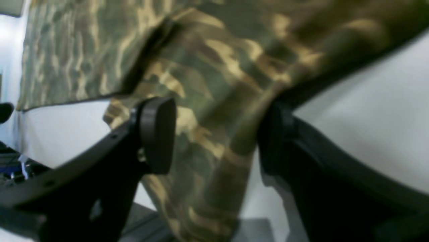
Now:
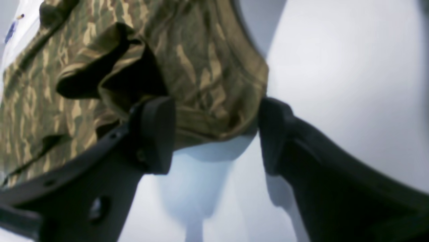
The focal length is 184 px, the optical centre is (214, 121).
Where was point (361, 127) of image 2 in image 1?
out of view
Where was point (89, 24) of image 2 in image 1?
out of view
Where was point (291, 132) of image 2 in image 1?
on the gripper
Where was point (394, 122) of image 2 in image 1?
out of view
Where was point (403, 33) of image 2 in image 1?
out of view
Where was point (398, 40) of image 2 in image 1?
out of view
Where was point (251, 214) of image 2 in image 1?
out of view
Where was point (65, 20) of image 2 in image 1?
out of view
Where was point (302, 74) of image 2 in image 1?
out of view
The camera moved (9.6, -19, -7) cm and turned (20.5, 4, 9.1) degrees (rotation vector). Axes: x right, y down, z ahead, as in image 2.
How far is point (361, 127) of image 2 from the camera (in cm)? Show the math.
Match in image 1: out of view, so can't triangulate
Depth ~ 11.7 cm
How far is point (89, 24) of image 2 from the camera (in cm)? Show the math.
Match in image 1: out of view, so can't triangulate
Depth ~ 30.0 cm
